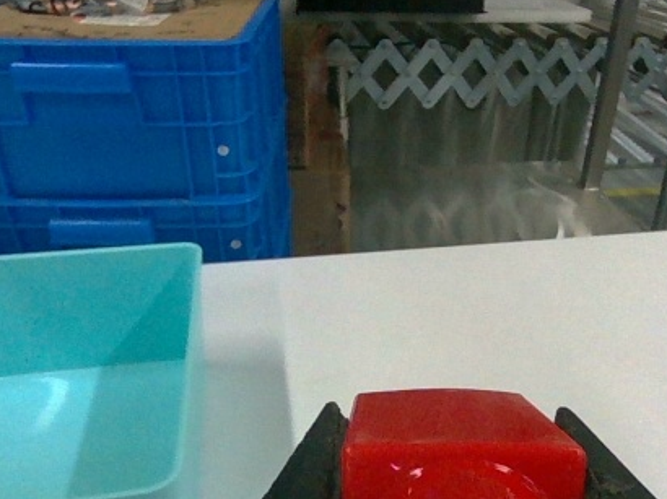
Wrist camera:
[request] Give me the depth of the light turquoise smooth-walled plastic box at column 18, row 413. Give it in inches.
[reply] 18.5 in
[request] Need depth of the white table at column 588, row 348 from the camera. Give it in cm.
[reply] 54.2 cm
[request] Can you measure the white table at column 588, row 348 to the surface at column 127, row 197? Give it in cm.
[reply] 47.4 cm
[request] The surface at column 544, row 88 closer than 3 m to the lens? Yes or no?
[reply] Yes
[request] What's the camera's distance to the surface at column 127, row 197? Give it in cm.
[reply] 69.2 cm
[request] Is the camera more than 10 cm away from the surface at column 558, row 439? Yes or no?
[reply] No
